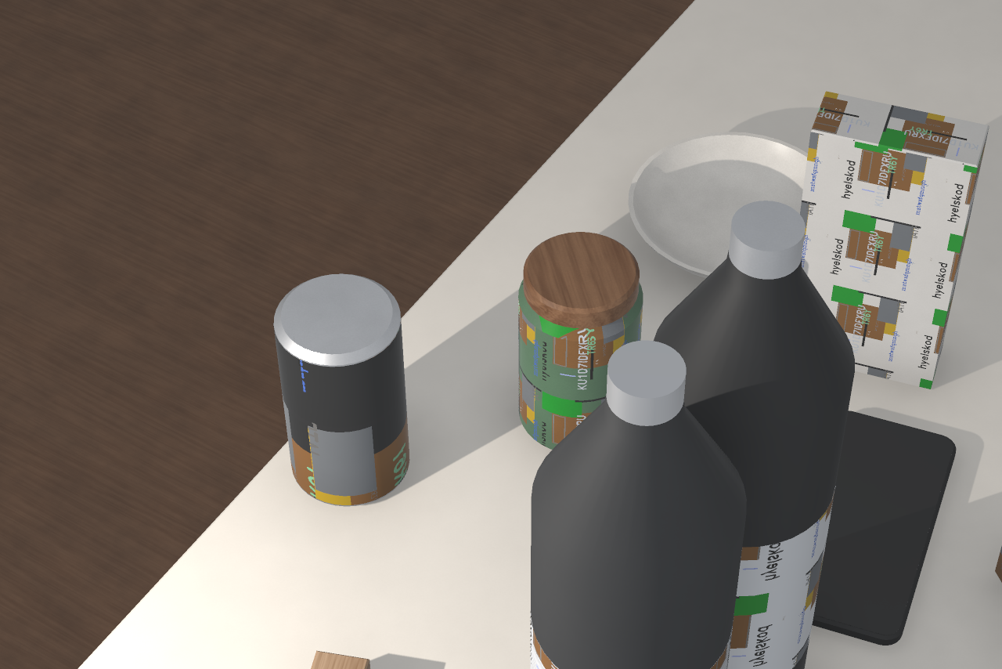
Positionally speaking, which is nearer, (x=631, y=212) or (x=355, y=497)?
(x=355, y=497)

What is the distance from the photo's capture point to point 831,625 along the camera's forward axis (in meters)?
1.08

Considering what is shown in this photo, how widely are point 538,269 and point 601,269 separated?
0.110 ft

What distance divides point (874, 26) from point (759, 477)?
0.62 meters

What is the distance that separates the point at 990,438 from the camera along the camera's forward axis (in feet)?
3.86

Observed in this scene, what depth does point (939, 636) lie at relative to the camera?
1.08m

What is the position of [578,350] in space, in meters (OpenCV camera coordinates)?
(0.041, 0.008, 1.102)

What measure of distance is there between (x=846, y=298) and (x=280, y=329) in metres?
0.33

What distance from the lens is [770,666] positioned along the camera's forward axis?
1.01 m

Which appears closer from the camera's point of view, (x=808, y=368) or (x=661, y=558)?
(x=661, y=558)

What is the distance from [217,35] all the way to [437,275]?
56.8 cm

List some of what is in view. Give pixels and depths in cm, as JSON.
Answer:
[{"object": "bottle", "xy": [769, 420], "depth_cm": 87.3}]

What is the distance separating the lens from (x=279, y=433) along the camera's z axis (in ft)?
7.82

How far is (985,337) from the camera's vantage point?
123.1 centimetres

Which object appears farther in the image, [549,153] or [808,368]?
[549,153]

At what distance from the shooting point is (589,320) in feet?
3.58

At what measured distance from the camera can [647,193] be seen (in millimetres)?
1295

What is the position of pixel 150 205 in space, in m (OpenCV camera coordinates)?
(-0.445, -0.164, 2.648)
